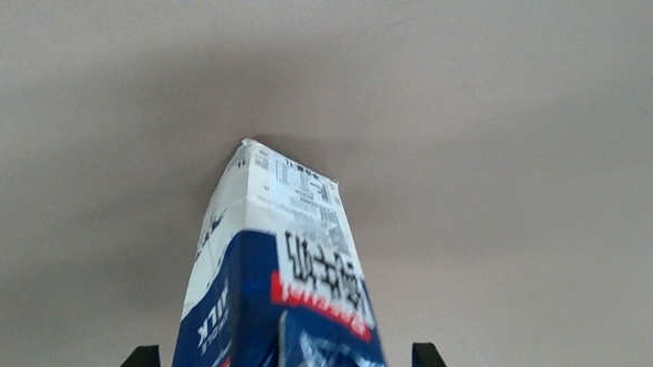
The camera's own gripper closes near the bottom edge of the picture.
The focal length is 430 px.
The milk at pixel (278, 303): offset from the fingertips, in the hand frame? Use a full sentence. Answer: Using the gripper's own axes, the move from the fingertips to the milk at pixel (278, 303) is 0.1 cm to the left, 2.7 cm up and 2.0 cm back.
